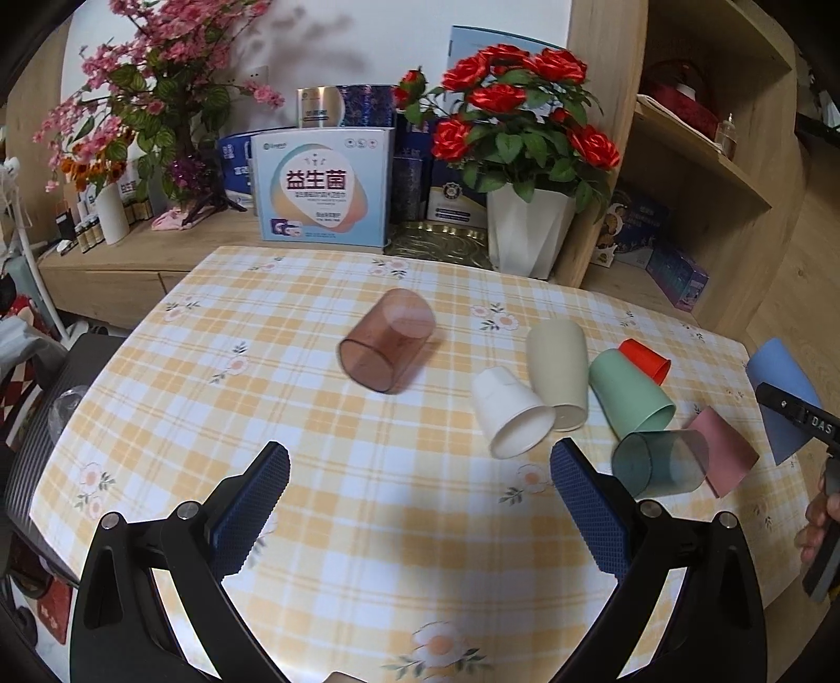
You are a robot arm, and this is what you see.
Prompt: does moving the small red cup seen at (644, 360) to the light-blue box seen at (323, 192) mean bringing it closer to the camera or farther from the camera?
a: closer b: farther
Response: b

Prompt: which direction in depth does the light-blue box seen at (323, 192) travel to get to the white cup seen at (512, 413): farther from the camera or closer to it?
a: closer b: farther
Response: a

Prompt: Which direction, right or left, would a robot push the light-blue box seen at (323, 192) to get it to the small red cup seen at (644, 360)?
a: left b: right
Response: b

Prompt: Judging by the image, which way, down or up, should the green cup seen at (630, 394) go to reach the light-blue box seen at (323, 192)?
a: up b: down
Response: a

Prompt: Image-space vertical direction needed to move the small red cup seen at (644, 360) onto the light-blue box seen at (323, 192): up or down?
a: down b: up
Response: b

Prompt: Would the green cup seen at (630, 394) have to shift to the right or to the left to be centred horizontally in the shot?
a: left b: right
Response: a

